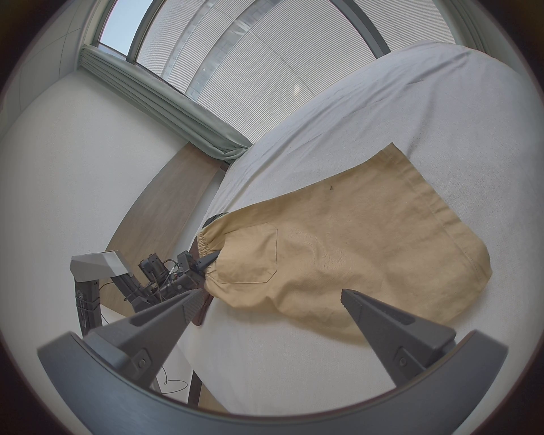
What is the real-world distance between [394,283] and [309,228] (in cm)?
15.7

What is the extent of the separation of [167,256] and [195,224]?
33.0 cm

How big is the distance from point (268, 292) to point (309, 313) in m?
0.07

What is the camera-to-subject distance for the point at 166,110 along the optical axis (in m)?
0.92

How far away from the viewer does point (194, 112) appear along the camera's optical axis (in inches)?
38.23

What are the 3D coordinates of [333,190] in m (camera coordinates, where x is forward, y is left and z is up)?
(0.254, -0.113, 0.051)

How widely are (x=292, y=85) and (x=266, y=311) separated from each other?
4.380ft

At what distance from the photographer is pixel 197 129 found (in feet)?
3.53

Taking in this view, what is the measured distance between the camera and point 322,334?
15.9cm

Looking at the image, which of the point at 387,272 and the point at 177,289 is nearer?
the point at 387,272

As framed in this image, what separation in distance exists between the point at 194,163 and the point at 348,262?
137.6 cm

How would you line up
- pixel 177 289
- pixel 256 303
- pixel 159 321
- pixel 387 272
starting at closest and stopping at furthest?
pixel 159 321, pixel 387 272, pixel 256 303, pixel 177 289

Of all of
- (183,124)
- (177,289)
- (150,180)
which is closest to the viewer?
(177,289)

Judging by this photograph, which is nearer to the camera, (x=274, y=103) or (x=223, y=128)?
(x=274, y=103)

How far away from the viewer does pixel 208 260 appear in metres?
0.32

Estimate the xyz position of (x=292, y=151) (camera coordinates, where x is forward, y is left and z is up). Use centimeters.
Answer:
(52.0, -7.8, 24.8)

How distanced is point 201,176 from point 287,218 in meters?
1.16

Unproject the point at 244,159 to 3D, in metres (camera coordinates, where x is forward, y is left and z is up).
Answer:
(1.106, 0.212, 0.466)

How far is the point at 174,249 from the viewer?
2.938 feet

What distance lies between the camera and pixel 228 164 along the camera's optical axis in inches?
56.81

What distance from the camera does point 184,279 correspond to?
0.28m

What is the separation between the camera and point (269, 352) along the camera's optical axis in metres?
0.19

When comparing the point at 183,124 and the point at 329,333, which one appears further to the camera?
the point at 183,124
